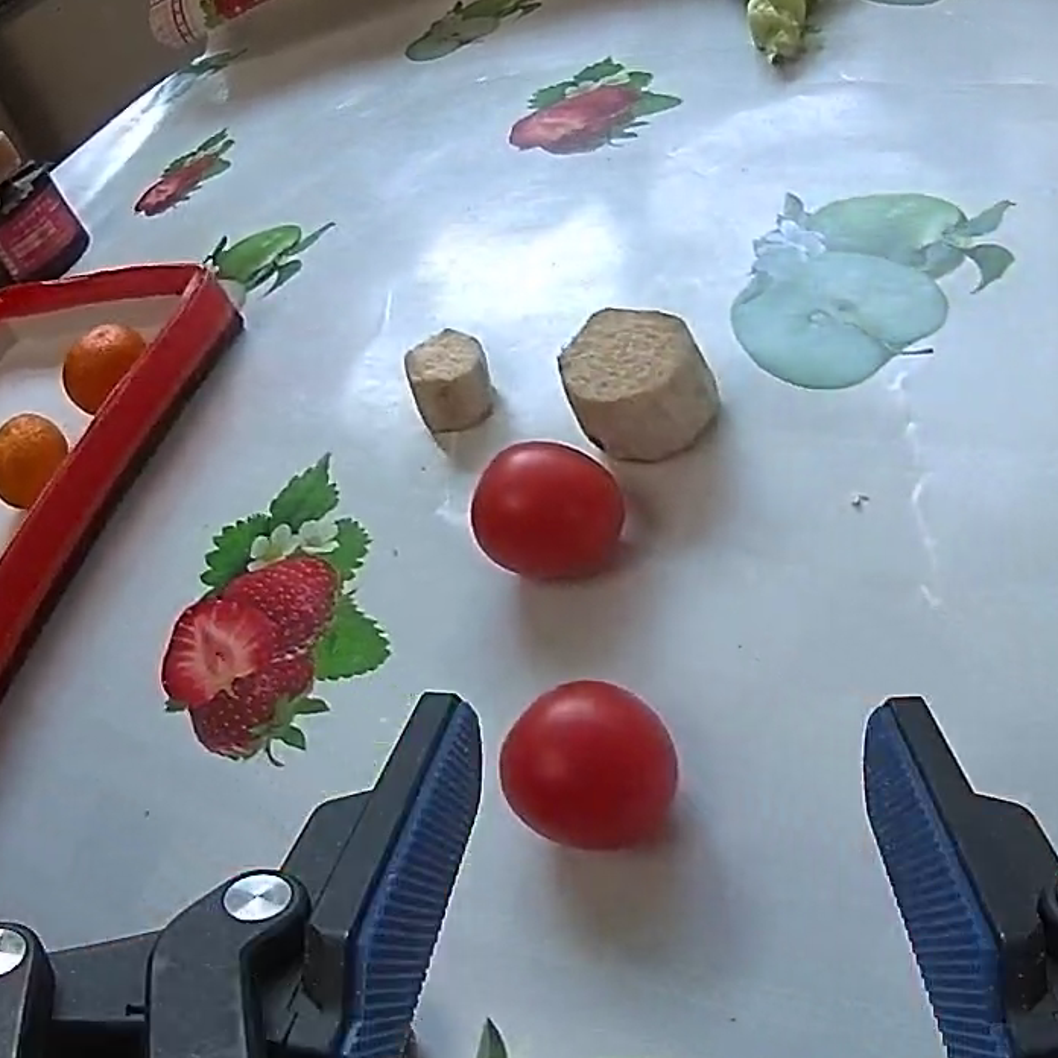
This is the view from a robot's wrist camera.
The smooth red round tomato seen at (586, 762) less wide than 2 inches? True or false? True
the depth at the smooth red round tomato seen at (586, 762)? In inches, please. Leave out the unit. 6.3
